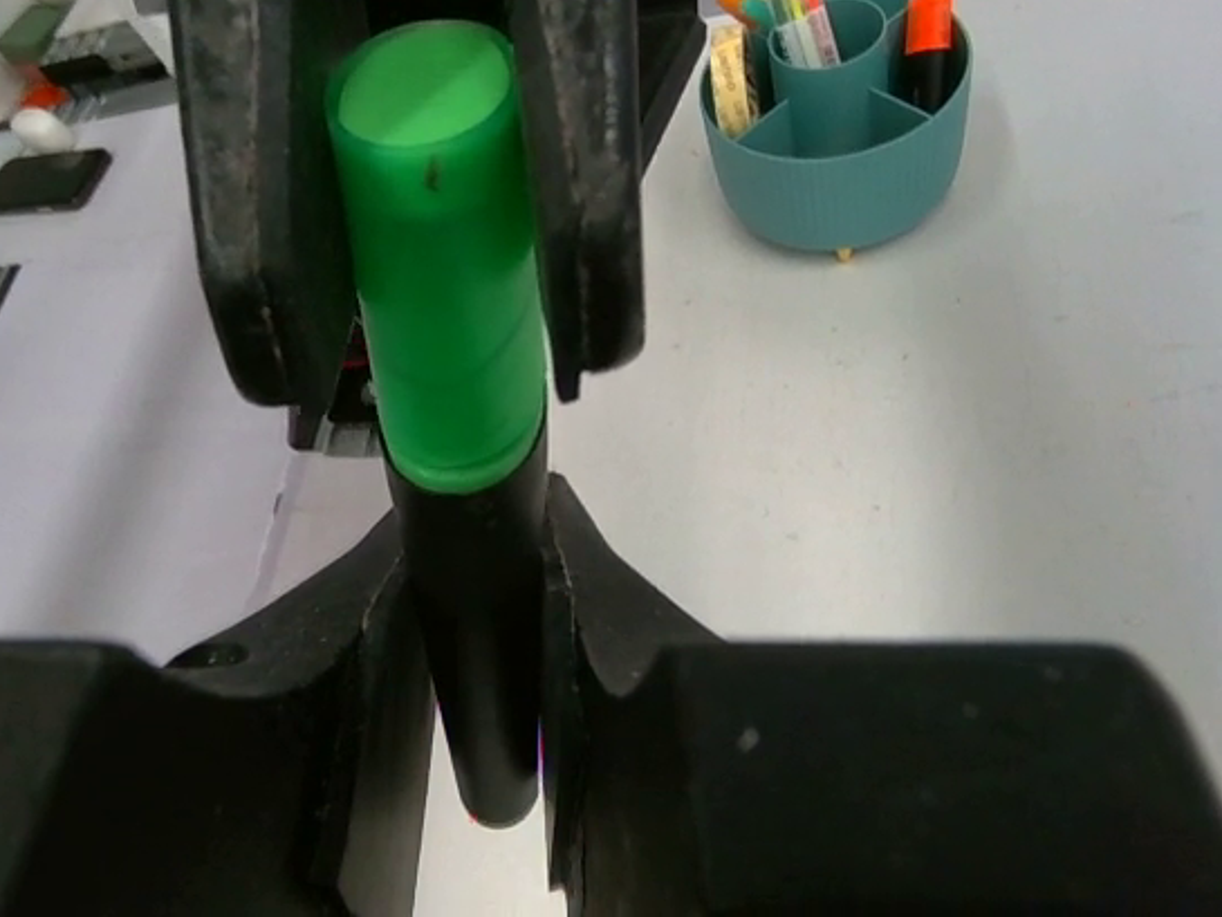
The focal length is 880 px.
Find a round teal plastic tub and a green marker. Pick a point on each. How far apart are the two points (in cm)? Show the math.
Round teal plastic tub: at (841, 167), depth ≈ 46.6 cm
Green marker: at (424, 115), depth ≈ 6.5 cm
Gap in the image plane ≈ 19.9 cm
Depth gap = 46.6 − 6.5 = 40.1 cm
Distance = √(gap in the image plane² + depth gap²) = √(19.9² + 40.1²) = 44.8 cm
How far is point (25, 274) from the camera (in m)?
0.831
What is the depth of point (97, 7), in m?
1.027
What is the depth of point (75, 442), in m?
0.681
